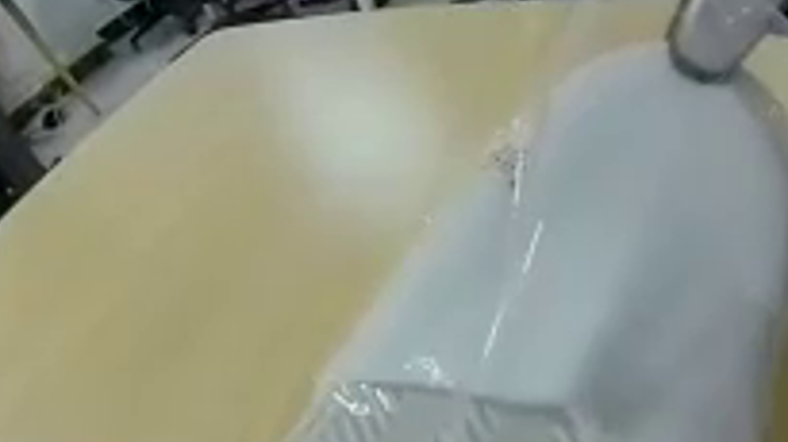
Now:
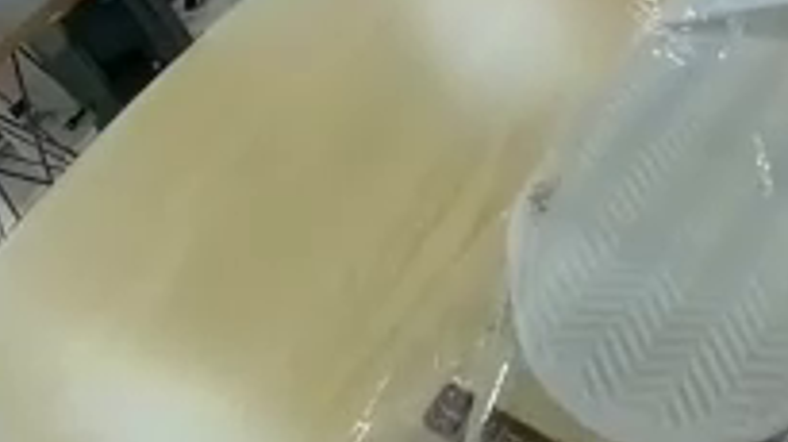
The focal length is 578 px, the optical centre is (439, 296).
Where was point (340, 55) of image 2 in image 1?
[97, 303]
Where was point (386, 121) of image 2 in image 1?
[129, 421]
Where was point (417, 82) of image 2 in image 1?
[168, 360]
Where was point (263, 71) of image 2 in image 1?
[21, 315]
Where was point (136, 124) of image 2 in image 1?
out of view
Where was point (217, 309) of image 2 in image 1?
out of view
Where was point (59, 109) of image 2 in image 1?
out of view
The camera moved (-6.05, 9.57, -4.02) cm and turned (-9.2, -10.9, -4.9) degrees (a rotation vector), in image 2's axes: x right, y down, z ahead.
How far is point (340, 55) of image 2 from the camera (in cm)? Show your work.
In image 1: (97, 303)
Lens distortion: too large to triangulate
Depth ≈ 34.9 cm
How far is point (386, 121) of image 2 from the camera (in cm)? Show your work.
In image 1: (129, 421)
Lens distortion: too large to triangulate
Depth ≈ 29.2 cm
